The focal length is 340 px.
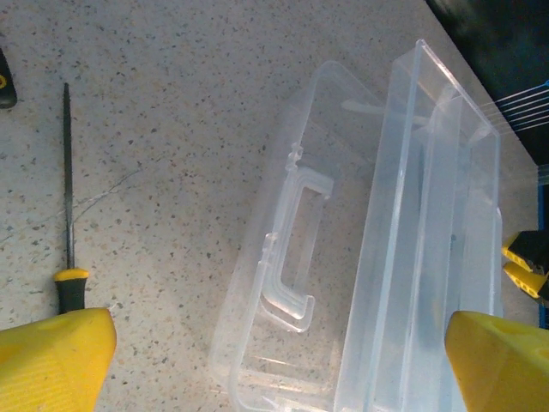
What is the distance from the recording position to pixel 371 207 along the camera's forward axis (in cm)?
18.7

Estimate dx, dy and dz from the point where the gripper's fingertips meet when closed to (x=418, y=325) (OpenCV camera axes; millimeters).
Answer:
(87, 39, 110)

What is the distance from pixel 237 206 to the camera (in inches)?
10.45

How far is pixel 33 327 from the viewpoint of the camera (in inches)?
3.05

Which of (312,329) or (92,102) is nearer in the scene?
(92,102)

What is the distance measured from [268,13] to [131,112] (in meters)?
0.17

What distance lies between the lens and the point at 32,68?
0.19 meters

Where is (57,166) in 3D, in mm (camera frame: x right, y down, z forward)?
(-127, -23, 194)

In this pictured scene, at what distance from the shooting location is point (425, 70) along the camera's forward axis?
23.0cm

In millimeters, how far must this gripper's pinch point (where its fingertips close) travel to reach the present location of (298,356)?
211

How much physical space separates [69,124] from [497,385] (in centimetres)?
23.1

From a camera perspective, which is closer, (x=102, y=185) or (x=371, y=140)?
(x=102, y=185)

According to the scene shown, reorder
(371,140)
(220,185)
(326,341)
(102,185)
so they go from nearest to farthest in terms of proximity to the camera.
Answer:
(102,185)
(220,185)
(326,341)
(371,140)

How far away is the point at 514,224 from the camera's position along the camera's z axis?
64.1cm

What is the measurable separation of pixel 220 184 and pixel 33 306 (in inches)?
5.48

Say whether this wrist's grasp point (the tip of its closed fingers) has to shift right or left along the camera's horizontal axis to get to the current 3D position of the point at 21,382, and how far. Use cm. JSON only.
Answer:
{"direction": "left", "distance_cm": 4.9}

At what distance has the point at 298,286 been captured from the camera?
28.8cm

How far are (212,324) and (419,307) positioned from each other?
5.55 inches

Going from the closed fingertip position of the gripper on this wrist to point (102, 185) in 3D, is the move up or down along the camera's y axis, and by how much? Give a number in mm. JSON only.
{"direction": "up", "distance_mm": 47}

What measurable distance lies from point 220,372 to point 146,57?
0.758ft

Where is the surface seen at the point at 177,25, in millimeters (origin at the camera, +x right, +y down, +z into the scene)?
(-75, -138, 254)

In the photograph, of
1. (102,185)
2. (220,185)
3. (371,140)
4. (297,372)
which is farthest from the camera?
(371,140)

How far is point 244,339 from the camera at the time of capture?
0.815 feet

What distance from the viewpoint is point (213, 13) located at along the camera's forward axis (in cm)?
27.5

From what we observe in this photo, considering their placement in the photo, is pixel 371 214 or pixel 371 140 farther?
pixel 371 140

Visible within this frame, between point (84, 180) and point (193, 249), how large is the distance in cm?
8.3

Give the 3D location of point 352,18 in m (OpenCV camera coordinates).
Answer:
(0.094, -0.225, 0.398)
